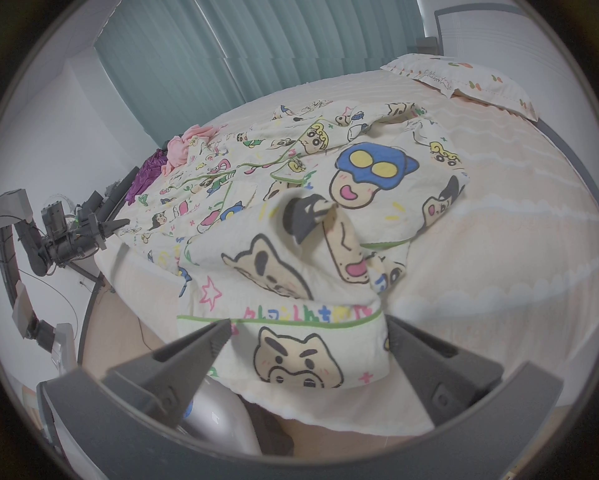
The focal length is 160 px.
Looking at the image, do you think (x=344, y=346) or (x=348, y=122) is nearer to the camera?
(x=344, y=346)

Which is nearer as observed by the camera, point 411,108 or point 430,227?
point 430,227

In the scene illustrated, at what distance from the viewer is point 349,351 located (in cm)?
6.4

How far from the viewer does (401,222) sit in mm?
79

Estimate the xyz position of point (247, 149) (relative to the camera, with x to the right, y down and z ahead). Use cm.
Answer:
(-8.9, -15.5, 24.8)

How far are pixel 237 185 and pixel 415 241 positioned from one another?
191mm

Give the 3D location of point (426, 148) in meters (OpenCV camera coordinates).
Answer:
(0.122, -0.088, 0.117)

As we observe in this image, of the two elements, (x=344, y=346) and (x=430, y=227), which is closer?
(x=344, y=346)

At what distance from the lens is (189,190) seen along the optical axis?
24.0 centimetres

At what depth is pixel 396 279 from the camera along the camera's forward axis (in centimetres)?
8.2

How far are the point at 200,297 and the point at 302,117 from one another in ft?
1.05

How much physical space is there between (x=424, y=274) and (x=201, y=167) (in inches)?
14.06

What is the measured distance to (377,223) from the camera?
8.1 cm

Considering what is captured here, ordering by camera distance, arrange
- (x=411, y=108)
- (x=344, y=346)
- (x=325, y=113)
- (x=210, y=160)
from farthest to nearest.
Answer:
(x=210, y=160) → (x=325, y=113) → (x=411, y=108) → (x=344, y=346)

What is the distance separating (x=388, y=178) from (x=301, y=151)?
0.13 m

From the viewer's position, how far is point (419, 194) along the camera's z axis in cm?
7.8

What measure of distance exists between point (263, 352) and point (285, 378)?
0.02 meters

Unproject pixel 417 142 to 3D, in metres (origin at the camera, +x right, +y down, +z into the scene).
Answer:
(0.117, -0.096, 0.122)

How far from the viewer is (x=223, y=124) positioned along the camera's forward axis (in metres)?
0.65

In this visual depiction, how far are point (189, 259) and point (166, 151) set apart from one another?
0.87 meters

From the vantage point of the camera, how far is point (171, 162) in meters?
0.46

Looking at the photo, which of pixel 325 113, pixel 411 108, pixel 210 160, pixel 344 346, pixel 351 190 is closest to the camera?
pixel 344 346

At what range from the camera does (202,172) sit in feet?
0.83
